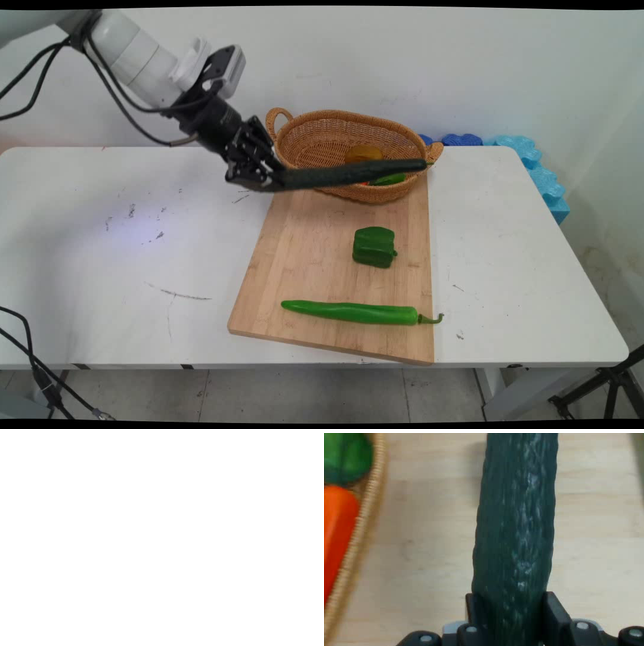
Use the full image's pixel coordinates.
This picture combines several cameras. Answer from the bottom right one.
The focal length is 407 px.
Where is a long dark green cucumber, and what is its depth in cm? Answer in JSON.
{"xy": [519, 523], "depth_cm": 17.7}
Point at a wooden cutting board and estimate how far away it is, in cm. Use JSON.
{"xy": [424, 543], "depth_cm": 39.3}
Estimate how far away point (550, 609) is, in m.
0.170
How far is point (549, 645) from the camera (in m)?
0.171
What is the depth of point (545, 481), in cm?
17.9
